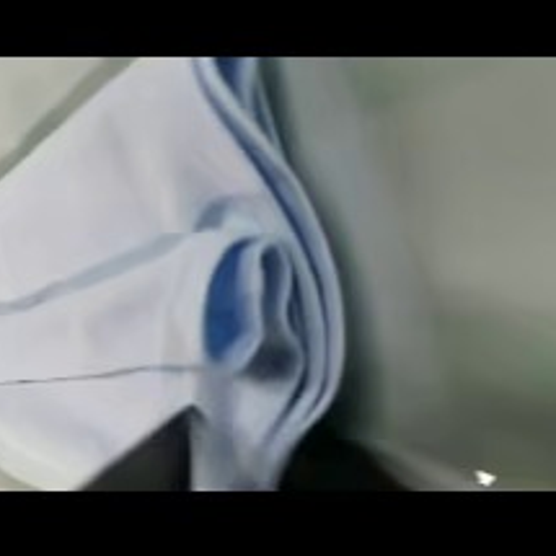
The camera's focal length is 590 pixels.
Please report the distance between the lens and point (552,404). Use millimeters. Roughly is fine. Answer in JSON. Answer: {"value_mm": 129}
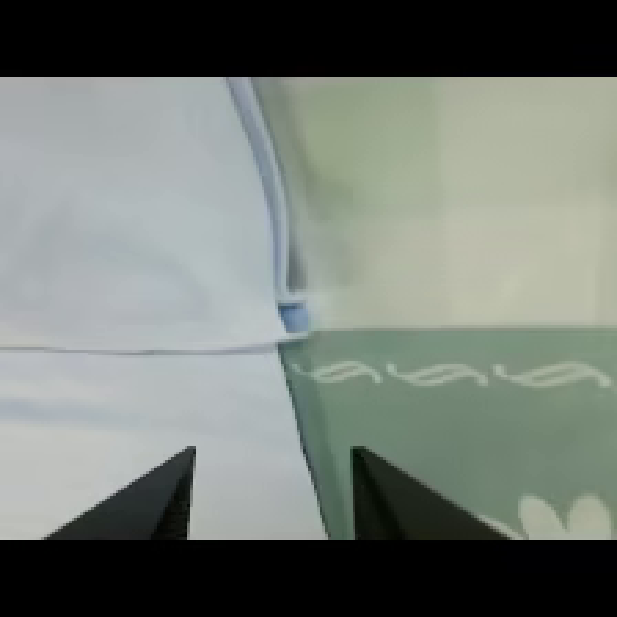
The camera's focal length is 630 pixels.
Please report the distance between the lens and point (301,417). Use millimeters. Roughly is fine. Answer in JSON. Answer: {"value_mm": 262}
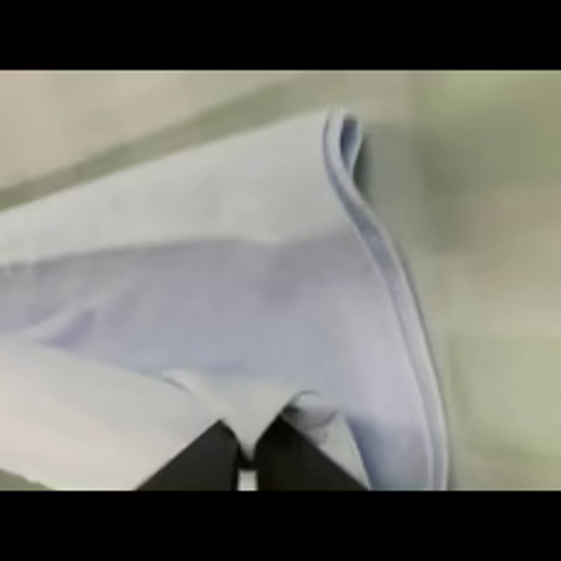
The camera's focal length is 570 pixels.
Please report the distance between the lens and point (542,376). Use millimeters. Roughly is fine. Answer in JSON. Answer: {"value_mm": 177}
